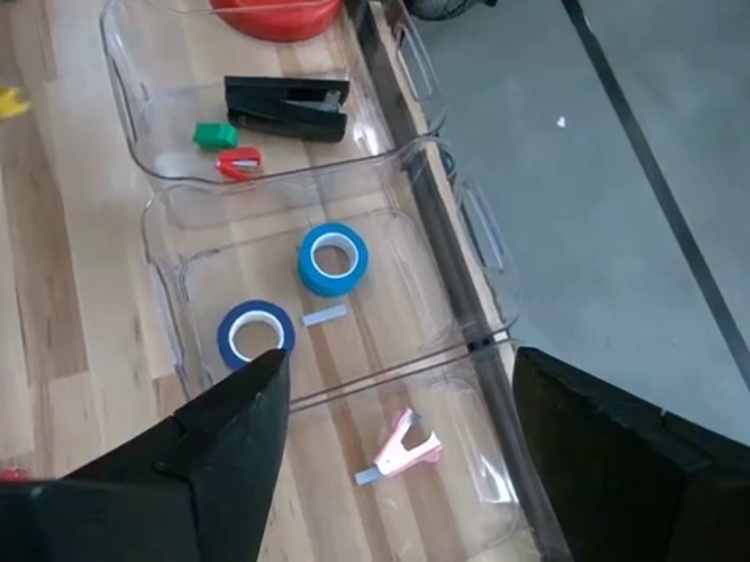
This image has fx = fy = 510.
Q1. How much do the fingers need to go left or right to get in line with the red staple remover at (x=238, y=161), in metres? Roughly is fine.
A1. left 0.13

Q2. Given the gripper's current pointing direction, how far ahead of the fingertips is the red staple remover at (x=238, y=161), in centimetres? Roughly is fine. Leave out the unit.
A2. 38

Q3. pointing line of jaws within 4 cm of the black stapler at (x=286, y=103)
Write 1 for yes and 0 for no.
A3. 0

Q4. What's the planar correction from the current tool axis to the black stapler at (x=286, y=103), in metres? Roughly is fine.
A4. left 0.08, up 0.05

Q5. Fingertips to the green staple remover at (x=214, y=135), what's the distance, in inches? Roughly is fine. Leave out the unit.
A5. 16

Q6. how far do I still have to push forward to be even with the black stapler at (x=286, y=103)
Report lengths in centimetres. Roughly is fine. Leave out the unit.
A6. 42

